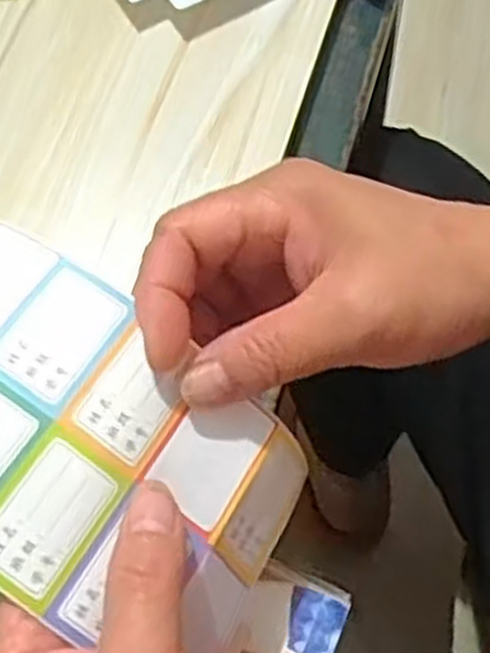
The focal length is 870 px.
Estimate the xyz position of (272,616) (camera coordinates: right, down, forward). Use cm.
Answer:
(1.0, 10.3, 31.7)

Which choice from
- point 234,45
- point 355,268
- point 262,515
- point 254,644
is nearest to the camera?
point 355,268

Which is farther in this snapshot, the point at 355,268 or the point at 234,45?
the point at 234,45

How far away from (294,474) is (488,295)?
0.087 metres

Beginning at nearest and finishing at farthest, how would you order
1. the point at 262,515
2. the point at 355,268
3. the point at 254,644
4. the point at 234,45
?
the point at 355,268
the point at 262,515
the point at 254,644
the point at 234,45

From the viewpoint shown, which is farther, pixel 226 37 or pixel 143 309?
pixel 226 37

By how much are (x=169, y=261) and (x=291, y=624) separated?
0.477 ft

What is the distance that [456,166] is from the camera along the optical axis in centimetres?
50.7

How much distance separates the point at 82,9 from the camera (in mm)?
447

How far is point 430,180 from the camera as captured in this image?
0.501 meters

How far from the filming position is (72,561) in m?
0.245

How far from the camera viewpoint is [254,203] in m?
0.256

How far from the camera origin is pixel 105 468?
0.827 ft

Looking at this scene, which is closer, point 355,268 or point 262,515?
point 355,268

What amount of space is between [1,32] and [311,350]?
0.294 metres

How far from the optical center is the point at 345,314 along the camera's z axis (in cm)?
24.8

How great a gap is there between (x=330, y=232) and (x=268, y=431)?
0.068 metres

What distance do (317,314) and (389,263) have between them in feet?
0.083

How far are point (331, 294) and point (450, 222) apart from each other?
0.046 m

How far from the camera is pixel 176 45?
0.434 meters

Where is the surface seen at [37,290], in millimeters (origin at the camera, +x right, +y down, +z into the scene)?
(-63, -11, 261)

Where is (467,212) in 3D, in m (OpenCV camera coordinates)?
(0.069, -0.036, 0.272)

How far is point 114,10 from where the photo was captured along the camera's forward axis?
441 millimetres
